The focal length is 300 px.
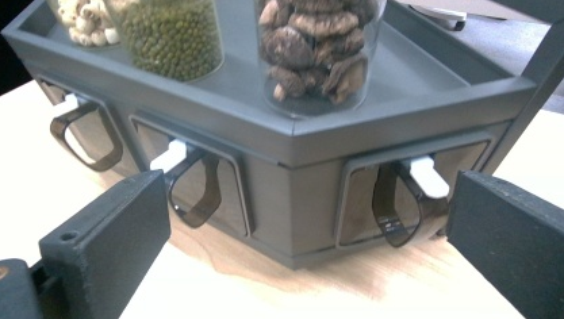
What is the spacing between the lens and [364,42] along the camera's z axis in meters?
0.15

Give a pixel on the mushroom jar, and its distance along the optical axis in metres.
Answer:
(317, 47), 0.147 metres

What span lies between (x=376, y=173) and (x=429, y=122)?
3.4cm

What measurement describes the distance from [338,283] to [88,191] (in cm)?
26.0

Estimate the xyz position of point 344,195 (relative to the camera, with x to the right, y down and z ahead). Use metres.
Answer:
(0.032, 0.018, 0.152)

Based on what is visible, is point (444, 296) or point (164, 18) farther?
point (444, 296)

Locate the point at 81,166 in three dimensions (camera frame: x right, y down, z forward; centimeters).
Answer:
(-22.2, 0.8, 32.3)

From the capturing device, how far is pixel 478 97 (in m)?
0.13

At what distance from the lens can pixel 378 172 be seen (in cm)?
14.6

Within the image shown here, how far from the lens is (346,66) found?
156 mm

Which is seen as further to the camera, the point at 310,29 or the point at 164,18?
the point at 164,18

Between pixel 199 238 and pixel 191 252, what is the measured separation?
13 millimetres

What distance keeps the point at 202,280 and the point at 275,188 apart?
0.417 feet

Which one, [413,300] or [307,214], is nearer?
[307,214]

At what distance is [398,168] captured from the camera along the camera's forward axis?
0.469ft

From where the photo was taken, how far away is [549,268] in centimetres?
6.3

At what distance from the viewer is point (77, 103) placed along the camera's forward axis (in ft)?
0.64

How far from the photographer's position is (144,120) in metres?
0.17
